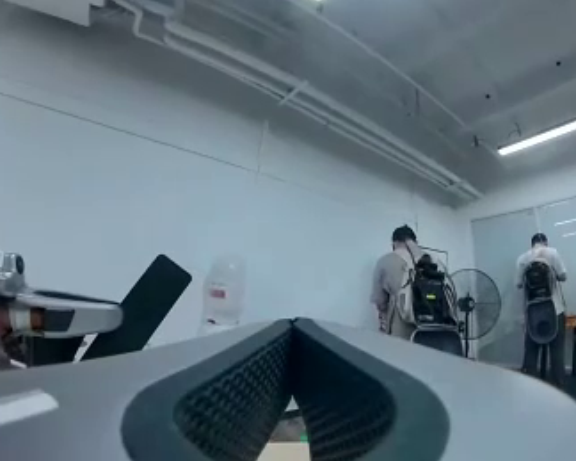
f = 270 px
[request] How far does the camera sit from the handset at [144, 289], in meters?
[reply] 0.261 m
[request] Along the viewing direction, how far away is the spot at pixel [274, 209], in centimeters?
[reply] 241.7 cm
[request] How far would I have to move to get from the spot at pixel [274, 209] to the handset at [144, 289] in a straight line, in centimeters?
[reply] 217.1 cm
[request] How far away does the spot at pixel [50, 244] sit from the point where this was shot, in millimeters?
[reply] 1495 mm
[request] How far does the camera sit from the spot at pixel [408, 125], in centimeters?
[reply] 346.9 cm
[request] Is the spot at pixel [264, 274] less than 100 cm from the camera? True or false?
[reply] false
